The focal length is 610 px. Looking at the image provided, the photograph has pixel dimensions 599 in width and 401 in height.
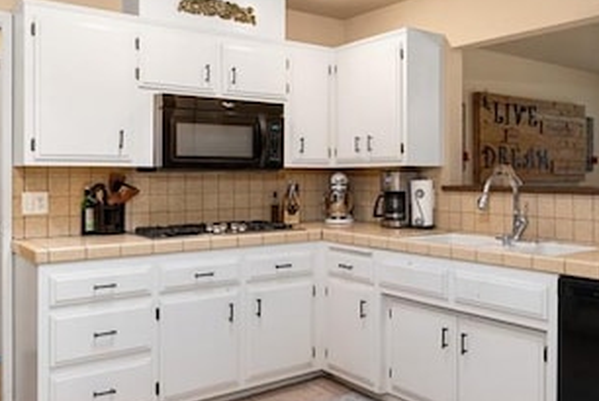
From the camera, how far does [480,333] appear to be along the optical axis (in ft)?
8.44

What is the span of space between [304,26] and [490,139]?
1536mm

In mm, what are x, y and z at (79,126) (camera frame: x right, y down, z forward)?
(-1059, -366, 3179)

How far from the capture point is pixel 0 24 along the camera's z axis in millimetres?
3266

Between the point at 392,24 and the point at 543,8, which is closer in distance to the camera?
the point at 543,8

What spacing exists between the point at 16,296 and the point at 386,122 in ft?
7.09

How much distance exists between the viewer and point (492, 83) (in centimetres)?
420

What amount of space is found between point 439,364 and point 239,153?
163 centimetres

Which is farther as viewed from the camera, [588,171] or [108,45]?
[588,171]

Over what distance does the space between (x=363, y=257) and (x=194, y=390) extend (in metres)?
1.10

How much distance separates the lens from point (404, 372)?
3.01 metres

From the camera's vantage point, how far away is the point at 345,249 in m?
3.41

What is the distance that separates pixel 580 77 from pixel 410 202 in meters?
2.42

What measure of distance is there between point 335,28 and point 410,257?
7.27 ft

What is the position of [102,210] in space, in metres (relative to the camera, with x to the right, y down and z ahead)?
(-1.04, 0.05, 3.47)

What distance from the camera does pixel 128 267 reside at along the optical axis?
3015 mm

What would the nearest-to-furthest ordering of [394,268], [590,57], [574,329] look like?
1. [574,329]
2. [394,268]
3. [590,57]

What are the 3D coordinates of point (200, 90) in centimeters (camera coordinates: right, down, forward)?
(-53, -61, 349)

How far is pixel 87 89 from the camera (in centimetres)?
319

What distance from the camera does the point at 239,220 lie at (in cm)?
403

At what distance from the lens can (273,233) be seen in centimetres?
341

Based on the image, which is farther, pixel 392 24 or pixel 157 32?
pixel 392 24

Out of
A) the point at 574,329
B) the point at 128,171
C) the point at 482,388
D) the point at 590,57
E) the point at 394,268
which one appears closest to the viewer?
the point at 574,329
